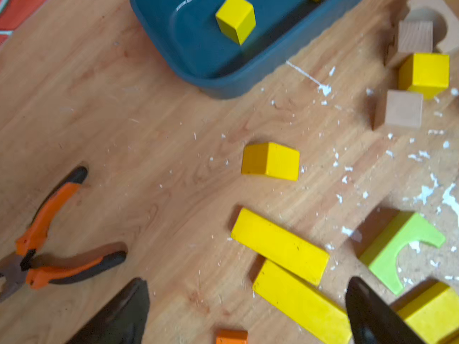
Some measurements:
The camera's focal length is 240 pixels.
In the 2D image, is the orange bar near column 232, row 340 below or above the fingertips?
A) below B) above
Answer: A) below
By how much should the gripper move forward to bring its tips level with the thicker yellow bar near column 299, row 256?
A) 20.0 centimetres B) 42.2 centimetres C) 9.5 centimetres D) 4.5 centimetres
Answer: C) 9.5 centimetres
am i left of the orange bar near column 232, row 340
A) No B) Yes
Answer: A) No
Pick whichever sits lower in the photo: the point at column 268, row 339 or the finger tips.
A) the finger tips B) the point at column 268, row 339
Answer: B) the point at column 268, row 339
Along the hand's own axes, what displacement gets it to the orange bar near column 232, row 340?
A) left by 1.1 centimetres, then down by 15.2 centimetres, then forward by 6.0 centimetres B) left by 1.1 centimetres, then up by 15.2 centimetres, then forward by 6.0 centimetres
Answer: A) left by 1.1 centimetres, then down by 15.2 centimetres, then forward by 6.0 centimetres
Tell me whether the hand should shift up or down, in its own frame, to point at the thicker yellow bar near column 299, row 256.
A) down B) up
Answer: A) down
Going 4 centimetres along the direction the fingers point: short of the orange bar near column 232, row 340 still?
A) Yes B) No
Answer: A) Yes
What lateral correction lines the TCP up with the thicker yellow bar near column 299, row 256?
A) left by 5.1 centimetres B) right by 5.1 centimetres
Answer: B) right by 5.1 centimetres
